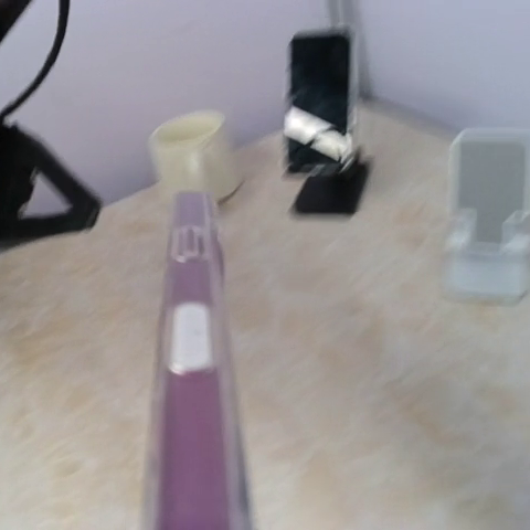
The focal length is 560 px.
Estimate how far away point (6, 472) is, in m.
0.417
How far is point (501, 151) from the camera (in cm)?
41.5
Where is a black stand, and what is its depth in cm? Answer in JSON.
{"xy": [332, 193], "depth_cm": 61.6}
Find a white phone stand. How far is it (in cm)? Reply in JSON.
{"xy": [491, 160], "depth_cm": 42.0}
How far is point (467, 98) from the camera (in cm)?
66.2
